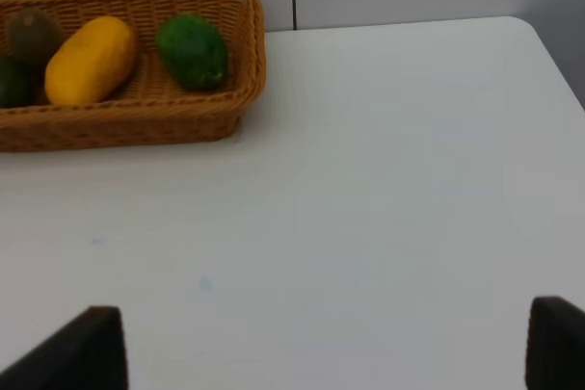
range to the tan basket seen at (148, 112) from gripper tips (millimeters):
404
